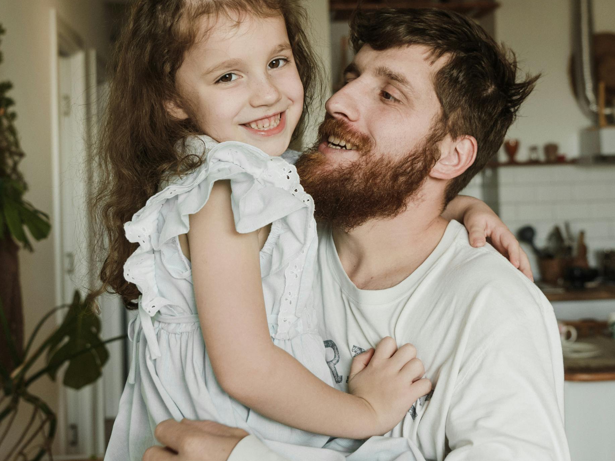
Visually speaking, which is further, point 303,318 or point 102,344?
point 102,344

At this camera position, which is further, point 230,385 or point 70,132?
point 70,132

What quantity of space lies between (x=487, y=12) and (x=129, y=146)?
4.39 metres

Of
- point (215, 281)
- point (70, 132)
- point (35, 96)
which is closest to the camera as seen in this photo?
point (215, 281)

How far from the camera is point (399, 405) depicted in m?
1.16

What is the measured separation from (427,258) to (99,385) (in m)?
4.23

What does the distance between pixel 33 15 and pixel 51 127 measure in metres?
0.52

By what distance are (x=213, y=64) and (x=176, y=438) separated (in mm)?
506

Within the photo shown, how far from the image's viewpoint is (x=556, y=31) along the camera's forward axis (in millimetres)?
5199

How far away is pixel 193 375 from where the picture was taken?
1154 mm

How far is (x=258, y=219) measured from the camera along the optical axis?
1061mm

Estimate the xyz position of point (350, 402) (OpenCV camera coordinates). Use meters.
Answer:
(0.05, 0.22, 1.14)

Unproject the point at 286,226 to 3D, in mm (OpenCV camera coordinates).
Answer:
(-27, -6, 1160)

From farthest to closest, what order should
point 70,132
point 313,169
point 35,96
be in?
point 70,132
point 35,96
point 313,169

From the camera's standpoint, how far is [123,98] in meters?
1.28

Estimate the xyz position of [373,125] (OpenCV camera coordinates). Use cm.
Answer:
(10, -17, 140)

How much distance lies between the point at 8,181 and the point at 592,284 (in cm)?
346

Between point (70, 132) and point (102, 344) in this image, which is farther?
point (70, 132)

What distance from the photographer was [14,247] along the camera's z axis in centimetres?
269

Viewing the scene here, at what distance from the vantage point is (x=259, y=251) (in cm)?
116

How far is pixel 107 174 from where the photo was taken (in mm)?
1332

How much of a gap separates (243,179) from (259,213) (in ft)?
0.17

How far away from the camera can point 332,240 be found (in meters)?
1.52
